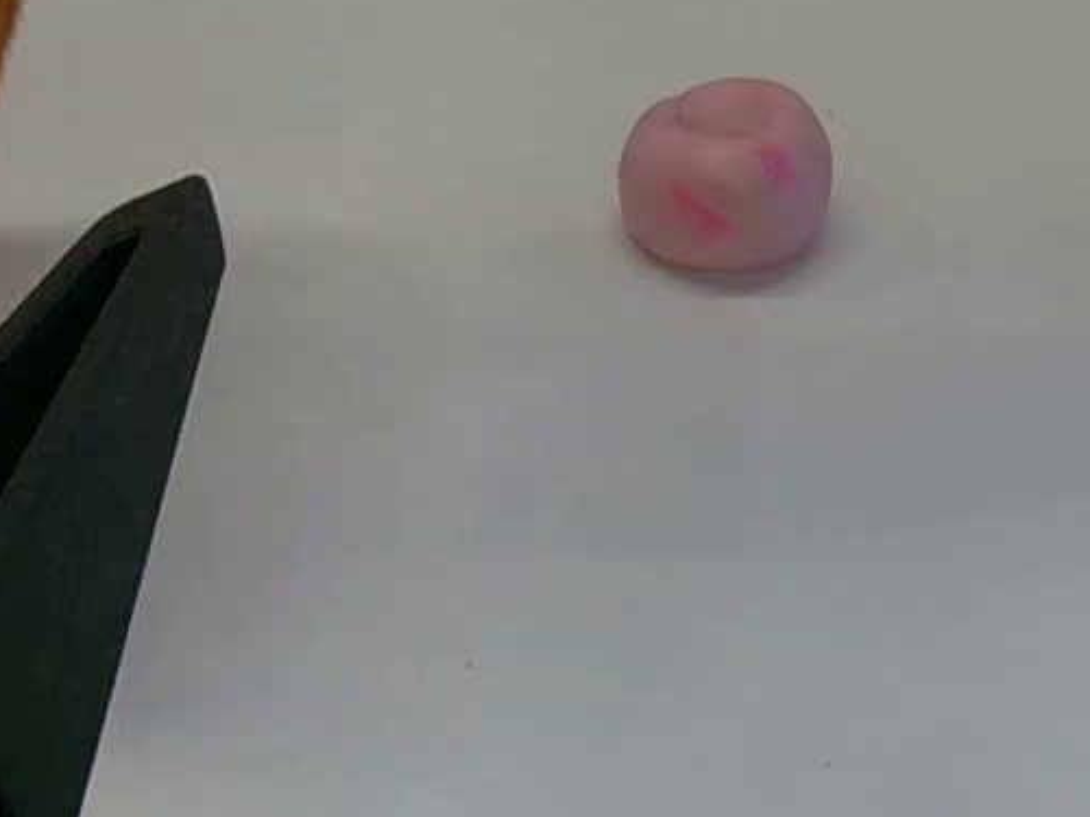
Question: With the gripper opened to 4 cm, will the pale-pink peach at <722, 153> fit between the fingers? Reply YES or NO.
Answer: NO

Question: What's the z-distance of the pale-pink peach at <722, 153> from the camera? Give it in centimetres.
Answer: 39.2 cm, roughly.

